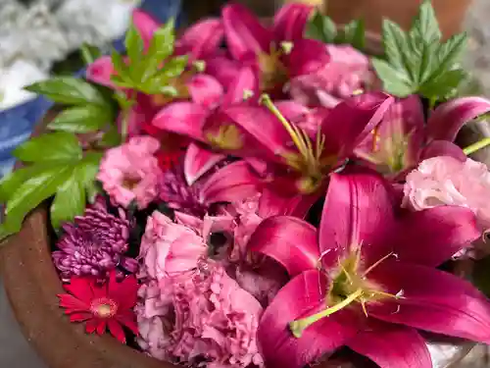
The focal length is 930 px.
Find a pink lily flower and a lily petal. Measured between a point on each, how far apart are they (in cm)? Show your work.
Pink lily flower: at (297, 138), depth ≈ 65.6 cm
Lily petal: at (356, 216), depth ≈ 61.6 cm
Offset in the image plane ≈ 6.5 cm
Depth offset = 65.6 − 61.6 = 4.0 cm
Straight-line distance = √(offset in the image plane² + depth offset²) = √(6.5² + 4.0²) = 7.6 cm
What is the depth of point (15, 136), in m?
0.88
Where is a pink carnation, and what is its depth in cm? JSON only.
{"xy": [333, 78], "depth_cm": 71.9}
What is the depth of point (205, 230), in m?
0.63
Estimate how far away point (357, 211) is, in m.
0.61
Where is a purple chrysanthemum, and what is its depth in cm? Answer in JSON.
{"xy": [94, 243], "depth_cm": 64.9}
